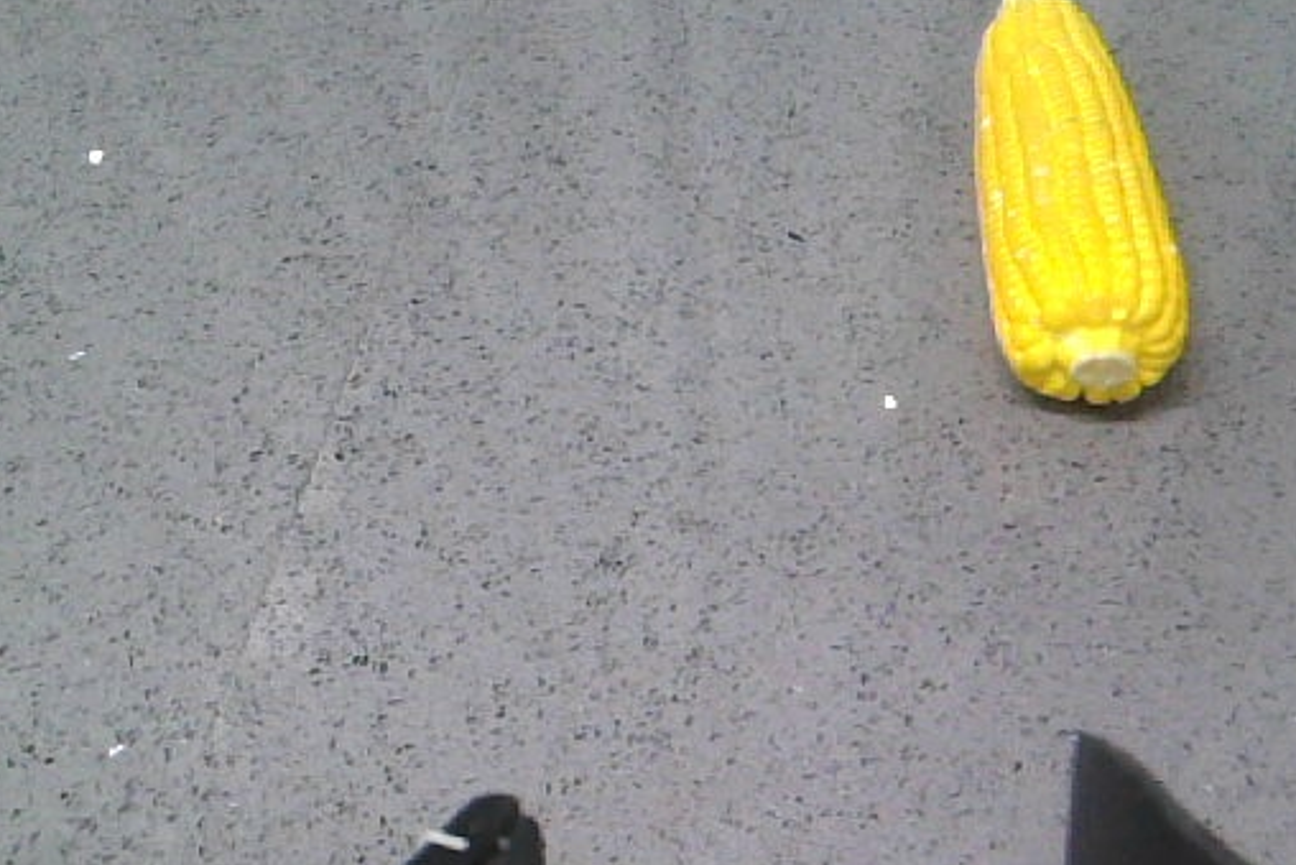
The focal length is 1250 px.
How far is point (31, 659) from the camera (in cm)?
30.4
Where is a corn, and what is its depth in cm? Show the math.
Position in the image: (1075, 197)
Endpoints: (977, 203), (1159, 177)
Size in pixels = sqrt((1159 - 977)^2 + (203 - 177)^2) = 184 px
Actual size: about 5.0 cm
Distance from the camera = focal length * actual size / size in pixels = 1250 * 5.0 / 184 = 34.0 cm
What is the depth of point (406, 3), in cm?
46.9
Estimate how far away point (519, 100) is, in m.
0.435
